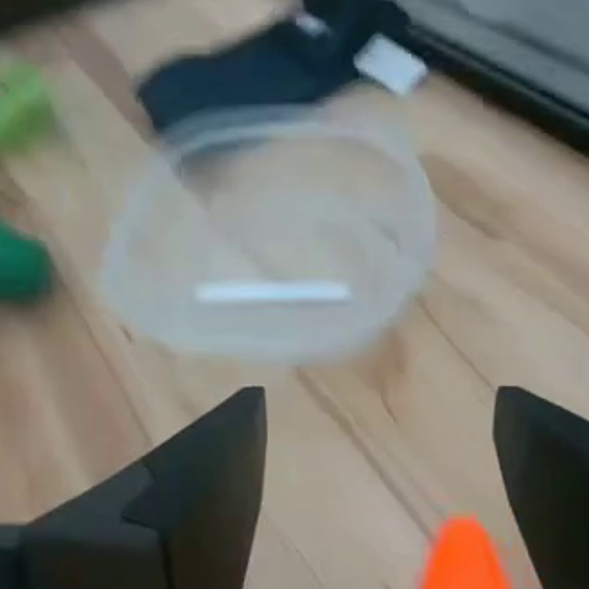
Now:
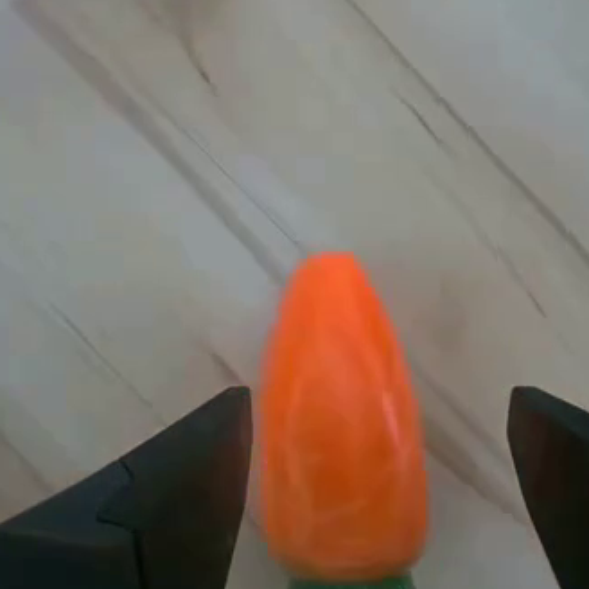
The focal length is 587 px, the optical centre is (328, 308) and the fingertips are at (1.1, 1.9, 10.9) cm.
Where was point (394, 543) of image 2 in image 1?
out of view
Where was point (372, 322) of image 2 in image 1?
[489, 565]
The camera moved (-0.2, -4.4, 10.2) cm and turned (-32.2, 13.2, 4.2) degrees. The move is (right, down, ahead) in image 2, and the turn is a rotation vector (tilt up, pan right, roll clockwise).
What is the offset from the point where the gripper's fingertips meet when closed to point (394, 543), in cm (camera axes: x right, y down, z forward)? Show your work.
In image 1: out of view, so can't triangulate
Estimated depth ≈ 12.1 cm
Right of the camera = (x - centre x) * depth / focal length = (394 - 328) * 12.1 / 587 = 1.4 cm
Down from the camera = (y - centre y) * depth / focal length = (543 - 308) * 12.1 / 587 = 4.8 cm
From the fingertips = (right, down, depth) - fingertips = (1.4, 4.8, 12.1) - (1.1, 1.9, 10.9) = (0.3, 2.9, 1.2) cm
Is that point where the fingertips would close? no
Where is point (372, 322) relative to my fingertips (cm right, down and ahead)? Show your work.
In image 1: (489, 565)
Lens distortion: small
Corrected for the turn = (489, 565) rotated by (32.2, -13.2, -4.2) degrees = (345, 210)
Parallax in y = 210 - 322 = -112 px
Pixels from centre = 210 - 308 = -98 px
Depth = (focal length * move down - pixels from centre * move ahead) / parallax = (587 * (-4.4) - (-98) * 10.2) / (-112) = (-2582.8 - (-999.6)) / (-112) = -1583.2 / (-112) = 14.1 cm
Right of the camera = (x - centre x) * depth / focal length = (372 - 328) * 14.1 / 587 = 1.1 cm
Down from the camera = (y - centre y) * depth / focal length = (322 - 308) * 14.1 / 587 = 0.3 cm
From the fingertips = (right, down, depth) - fingertips = (1.1, 0.3, 14.1) - (1.1, 1.9, 10.9) = (0.0, -1.6, 3.2) cm
Is that point where the fingertips would close? no
